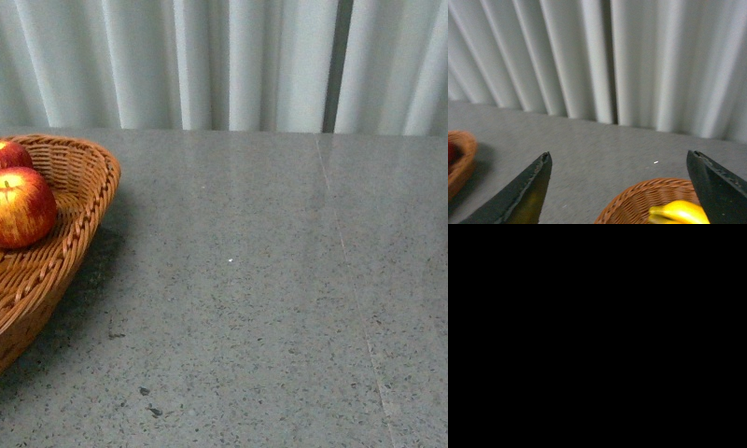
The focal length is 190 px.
Comparing the basket near column 644, row 198 and pixel column 543, row 212, the smaller distance from the camera belongs to the basket near column 644, row 198.
The distance separating pixel column 638, row 89 and the basket near column 644, row 198 is roughly 282mm.
The distance from the camera to the banana near column 679, row 212 comes out to 295mm.
The distance between the lens and pixel column 651, row 173 is 408mm.
The estimated depth of pixel column 592, row 14 from the camera is 416mm.
